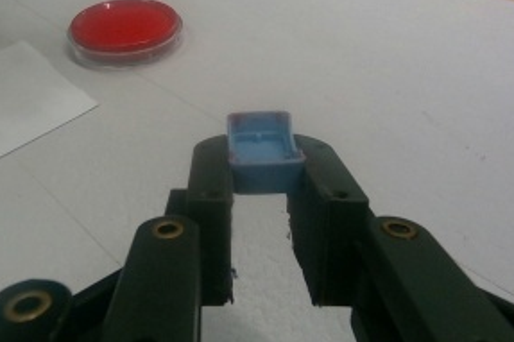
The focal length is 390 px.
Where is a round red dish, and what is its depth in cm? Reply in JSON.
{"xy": [124, 31], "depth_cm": 26.9}
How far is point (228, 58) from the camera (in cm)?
27.0
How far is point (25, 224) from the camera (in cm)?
16.9
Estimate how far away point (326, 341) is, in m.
0.135
